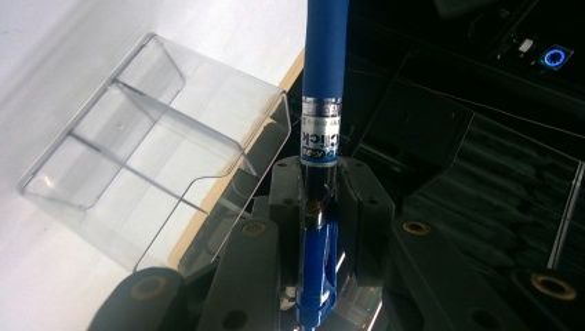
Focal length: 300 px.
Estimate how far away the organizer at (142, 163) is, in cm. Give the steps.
Real span ≈ 12.3 cm
Edges: (92, 243), (235, 71)
Span in pixels = √((235 - 92)² + (243 - 71)²) = 224 px
Distance = focal length × real span / span in pixels = 300 × 12.3 / 224 = 16.5 cm
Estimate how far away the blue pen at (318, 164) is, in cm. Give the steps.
Real span ≈ 1.0 cm
Edges: (300, 163), (334, 165)
Span in pixels = √((334 - 300)² + (165 - 163)²) = 34 px
Distance = focal length × real span / span in pixels = 300 × 1.0 / 34 = 8.8 cm
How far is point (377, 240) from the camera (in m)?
0.078
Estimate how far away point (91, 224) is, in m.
0.154
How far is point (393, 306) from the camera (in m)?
0.068
